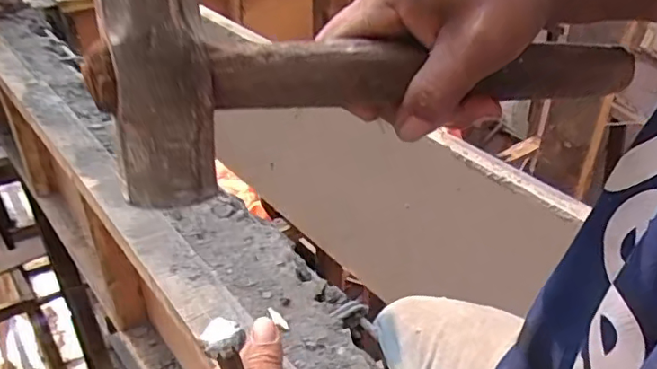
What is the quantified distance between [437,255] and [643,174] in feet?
2.733

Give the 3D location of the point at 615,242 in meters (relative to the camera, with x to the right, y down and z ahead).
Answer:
(0.157, 0.032, 0.287)

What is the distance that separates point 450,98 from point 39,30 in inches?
65.60

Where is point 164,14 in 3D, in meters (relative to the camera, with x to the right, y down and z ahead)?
(-0.059, -0.062, 0.217)

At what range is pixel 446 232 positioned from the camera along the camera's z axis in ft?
3.456

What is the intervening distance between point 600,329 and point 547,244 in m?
0.699

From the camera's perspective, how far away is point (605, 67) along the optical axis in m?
0.337

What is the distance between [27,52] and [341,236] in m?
0.915

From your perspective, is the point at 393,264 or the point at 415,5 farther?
the point at 393,264

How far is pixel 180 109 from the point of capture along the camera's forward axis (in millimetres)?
224

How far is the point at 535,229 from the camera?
0.918 m

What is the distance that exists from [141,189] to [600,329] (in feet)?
0.701

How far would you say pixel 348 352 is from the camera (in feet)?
2.182

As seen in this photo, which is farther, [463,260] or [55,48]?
[55,48]

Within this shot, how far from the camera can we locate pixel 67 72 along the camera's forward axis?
1406 mm

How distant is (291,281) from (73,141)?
0.548 meters

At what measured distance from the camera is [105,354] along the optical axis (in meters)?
2.310

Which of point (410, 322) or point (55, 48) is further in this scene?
point (55, 48)

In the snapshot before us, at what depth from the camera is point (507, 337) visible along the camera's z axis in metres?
0.570

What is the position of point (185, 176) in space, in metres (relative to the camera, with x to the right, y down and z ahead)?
(-0.055, -0.003, 0.230)

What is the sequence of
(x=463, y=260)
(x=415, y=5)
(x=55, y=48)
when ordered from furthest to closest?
(x=55, y=48) > (x=463, y=260) > (x=415, y=5)

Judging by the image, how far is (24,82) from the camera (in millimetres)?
1259

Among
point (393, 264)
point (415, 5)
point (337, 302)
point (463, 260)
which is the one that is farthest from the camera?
point (393, 264)
